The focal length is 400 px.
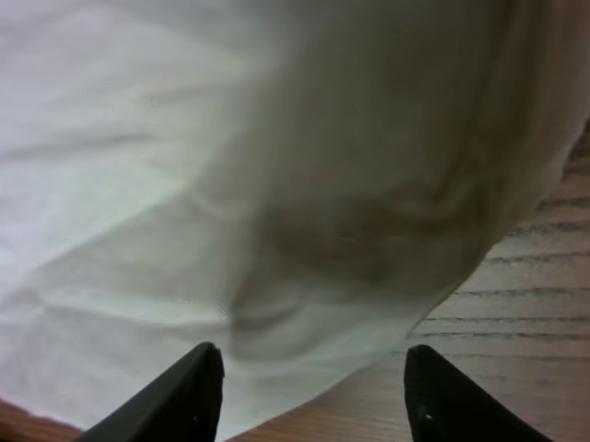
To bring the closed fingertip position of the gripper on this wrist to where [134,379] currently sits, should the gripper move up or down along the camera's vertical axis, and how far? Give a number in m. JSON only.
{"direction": "down", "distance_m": 0.032}

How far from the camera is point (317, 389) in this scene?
0.503ft

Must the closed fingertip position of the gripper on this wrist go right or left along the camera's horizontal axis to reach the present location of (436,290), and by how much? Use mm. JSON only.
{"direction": "right", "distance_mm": 39}

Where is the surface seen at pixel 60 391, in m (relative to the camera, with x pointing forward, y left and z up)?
(0.191, 0.110, -0.080)

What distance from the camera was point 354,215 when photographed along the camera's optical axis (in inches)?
4.40

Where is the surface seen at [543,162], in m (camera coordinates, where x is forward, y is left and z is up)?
(0.093, -0.060, 0.014)

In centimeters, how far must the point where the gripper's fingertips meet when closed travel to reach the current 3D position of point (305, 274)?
3.5

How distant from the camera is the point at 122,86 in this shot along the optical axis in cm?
11.3

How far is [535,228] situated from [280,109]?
7.3 cm

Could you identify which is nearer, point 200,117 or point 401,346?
point 200,117

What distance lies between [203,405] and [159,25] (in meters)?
0.092

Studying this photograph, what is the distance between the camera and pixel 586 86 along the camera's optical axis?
0.083m

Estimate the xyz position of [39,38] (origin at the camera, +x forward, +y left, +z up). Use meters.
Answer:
(0.114, 0.072, 0.051)

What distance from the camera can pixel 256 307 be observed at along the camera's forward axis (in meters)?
0.136

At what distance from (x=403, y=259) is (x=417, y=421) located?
0.145 ft

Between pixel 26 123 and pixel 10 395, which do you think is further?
pixel 10 395

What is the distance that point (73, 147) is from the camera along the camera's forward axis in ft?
0.416

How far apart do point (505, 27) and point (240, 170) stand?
7.3 centimetres

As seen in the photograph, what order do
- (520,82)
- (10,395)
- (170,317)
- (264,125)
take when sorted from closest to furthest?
(520,82)
(264,125)
(170,317)
(10,395)

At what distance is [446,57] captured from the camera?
88mm

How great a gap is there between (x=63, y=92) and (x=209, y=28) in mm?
52

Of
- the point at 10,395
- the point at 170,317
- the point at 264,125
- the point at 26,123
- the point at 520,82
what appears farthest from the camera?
the point at 10,395

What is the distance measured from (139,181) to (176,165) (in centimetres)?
1.6

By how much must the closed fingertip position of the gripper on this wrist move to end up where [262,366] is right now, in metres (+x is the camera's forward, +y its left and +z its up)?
(0.055, 0.016, -0.020)

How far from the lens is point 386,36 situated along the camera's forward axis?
89mm

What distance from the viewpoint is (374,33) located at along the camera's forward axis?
0.090m
